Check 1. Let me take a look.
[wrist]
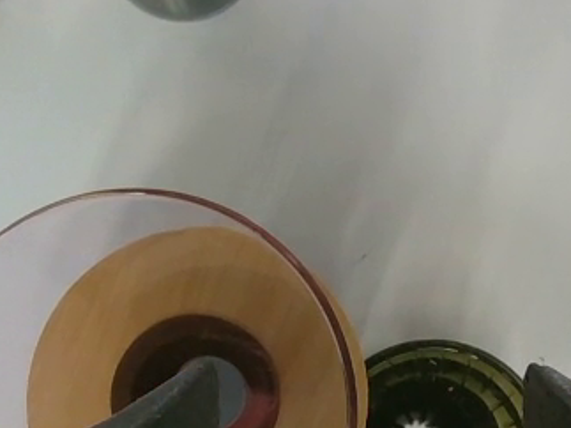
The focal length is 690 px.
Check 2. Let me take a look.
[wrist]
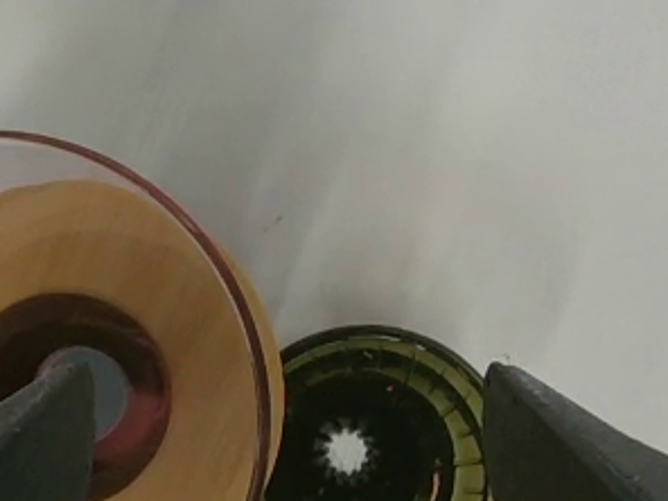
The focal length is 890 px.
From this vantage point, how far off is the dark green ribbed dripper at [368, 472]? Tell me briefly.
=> 14.2 in from the camera.
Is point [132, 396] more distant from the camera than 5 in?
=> Yes
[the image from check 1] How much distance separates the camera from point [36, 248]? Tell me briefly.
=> It's about 9.4 in away.
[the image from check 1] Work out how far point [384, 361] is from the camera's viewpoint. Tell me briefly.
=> Estimated at 12.1 in.
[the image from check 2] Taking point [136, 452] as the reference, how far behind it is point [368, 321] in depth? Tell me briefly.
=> Just about 6.0 in.
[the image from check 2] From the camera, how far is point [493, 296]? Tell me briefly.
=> Point [493, 296] sits about 15.4 in away.
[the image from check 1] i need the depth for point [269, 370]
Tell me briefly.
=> Close to 9.5 in.
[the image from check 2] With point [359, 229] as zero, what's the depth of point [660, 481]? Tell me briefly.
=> That's about -11.7 in.
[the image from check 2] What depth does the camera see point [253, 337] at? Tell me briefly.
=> Maybe 9.3 in.
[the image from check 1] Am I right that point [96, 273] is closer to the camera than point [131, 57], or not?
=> Yes
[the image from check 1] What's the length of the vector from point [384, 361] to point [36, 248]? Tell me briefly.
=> I'd say 6.1 in.
